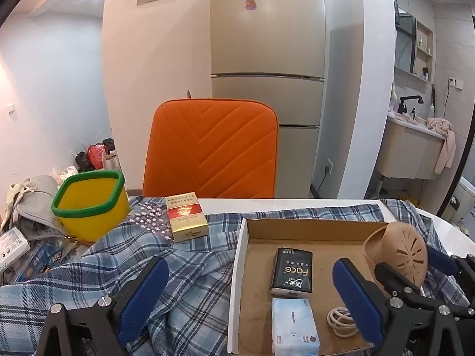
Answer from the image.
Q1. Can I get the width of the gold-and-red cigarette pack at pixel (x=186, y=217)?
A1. approximately 5.5 cm

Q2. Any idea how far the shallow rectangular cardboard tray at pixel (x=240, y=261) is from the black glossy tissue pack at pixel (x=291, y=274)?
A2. approximately 6.3 cm

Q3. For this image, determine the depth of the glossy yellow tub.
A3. approximately 22.7 cm

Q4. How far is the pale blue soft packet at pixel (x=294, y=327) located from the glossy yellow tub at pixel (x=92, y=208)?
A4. approximately 29.6 cm

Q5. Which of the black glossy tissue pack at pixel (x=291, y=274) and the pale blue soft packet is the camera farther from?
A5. the black glossy tissue pack

